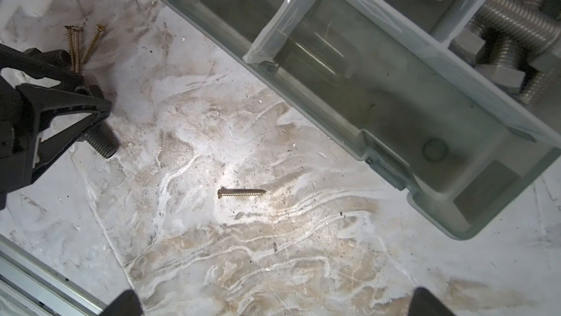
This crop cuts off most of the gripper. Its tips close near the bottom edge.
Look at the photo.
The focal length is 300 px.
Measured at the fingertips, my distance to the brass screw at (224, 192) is 15.7 cm.
